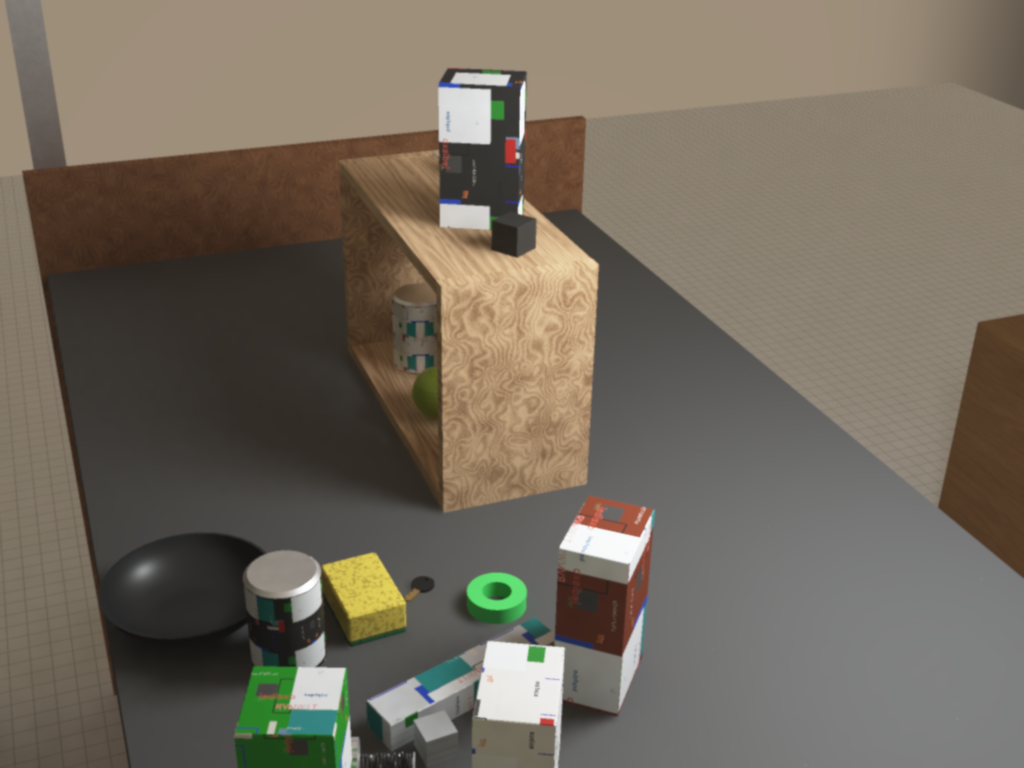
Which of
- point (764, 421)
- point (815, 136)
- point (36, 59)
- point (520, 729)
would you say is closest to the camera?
point (520, 729)

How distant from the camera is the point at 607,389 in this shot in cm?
176.5

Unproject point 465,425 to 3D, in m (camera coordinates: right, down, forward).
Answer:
(-0.053, 0.048, 1.445)

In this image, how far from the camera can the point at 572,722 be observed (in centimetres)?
118.8

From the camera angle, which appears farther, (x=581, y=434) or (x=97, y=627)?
(x=97, y=627)

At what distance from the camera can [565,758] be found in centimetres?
114.7

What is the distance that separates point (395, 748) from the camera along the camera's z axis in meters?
1.152

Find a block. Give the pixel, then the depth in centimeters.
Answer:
[435, 738], 112.4 centimeters

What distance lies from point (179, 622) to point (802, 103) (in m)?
5.621

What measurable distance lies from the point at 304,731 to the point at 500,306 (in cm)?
60.8

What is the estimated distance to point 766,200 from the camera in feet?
16.717

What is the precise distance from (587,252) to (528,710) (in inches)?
52.07

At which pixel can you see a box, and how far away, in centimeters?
(481, 146), 144.9 centimeters

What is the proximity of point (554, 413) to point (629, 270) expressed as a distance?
2.326ft

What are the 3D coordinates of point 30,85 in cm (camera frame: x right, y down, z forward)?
(-83.8, -52.0, 218.7)

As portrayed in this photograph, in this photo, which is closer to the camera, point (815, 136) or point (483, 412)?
point (483, 412)

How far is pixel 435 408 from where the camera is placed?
5.298 feet

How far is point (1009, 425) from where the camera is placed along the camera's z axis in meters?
2.801

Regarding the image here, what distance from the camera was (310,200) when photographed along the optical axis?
219.0 centimetres
